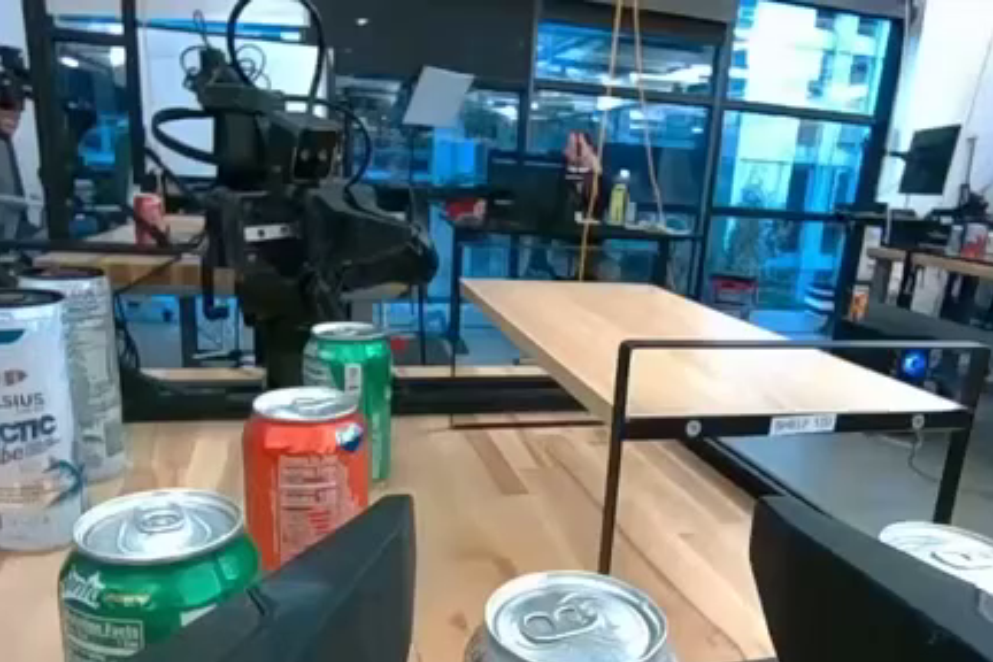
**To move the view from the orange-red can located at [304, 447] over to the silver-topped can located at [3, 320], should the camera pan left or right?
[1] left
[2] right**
1

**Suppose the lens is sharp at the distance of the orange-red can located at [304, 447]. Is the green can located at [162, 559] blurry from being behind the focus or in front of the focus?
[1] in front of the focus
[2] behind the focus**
1

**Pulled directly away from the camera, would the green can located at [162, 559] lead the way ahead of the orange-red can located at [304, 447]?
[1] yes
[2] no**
2

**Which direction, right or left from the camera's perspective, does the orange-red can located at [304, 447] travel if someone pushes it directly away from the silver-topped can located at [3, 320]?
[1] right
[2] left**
1

